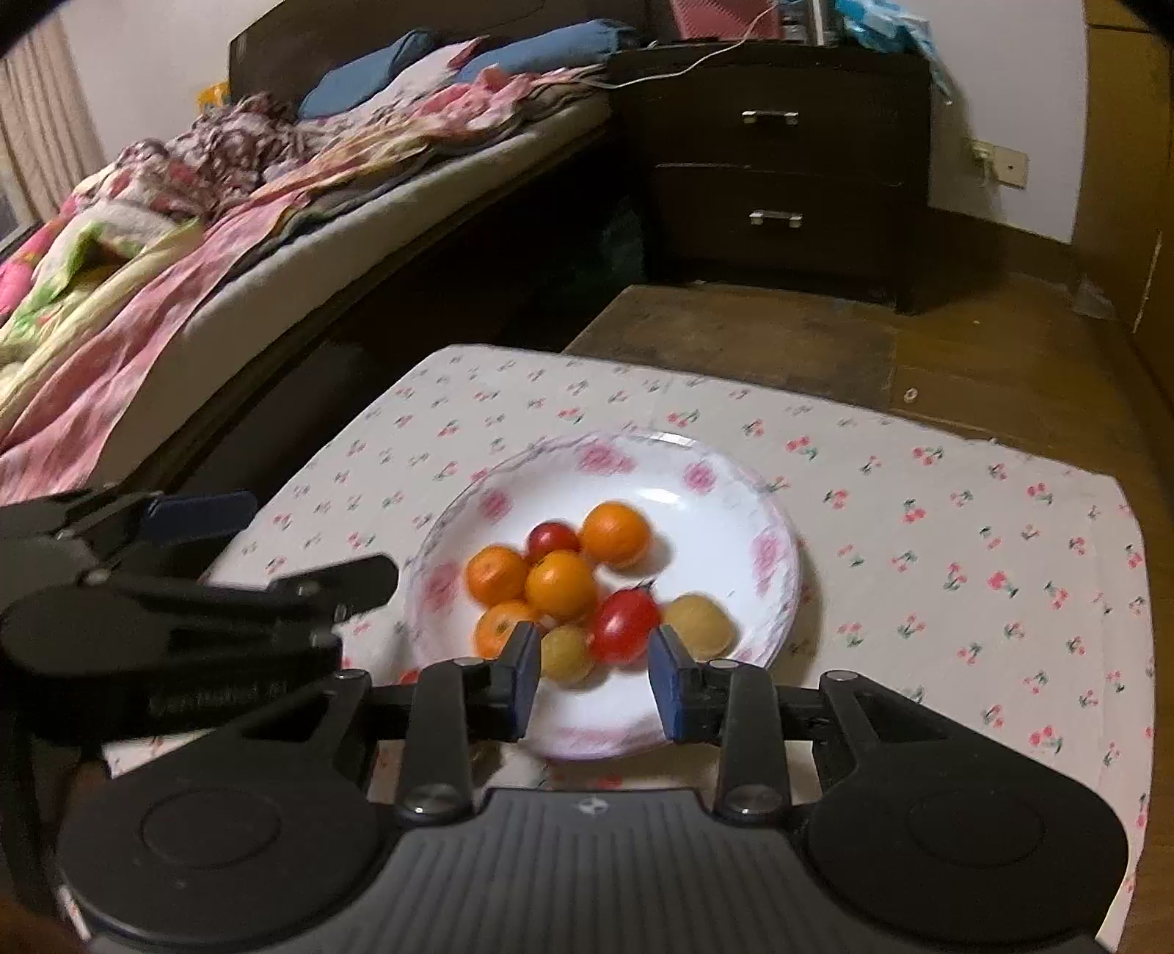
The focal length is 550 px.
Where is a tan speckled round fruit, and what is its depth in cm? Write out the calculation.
Position in the image: (698, 621)
Endpoints: (677, 598), (724, 651)
Size in the image = sqrt((724 - 677)^2 + (651 - 598)^2) = 71 px
Actual size ≈ 3.1 cm
Distance from the camera = focal length * actual size / size in the image = 550 * 3.1 / 71 = 24.0 cm
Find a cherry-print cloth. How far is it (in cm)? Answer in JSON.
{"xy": [976, 577], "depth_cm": 23.6}
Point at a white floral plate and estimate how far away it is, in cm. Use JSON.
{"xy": [723, 538], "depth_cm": 27.5}
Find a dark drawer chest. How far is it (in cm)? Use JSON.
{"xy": [780, 164], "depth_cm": 77.4}
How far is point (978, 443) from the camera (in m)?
0.28
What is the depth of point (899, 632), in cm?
23.1
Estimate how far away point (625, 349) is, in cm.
45.5
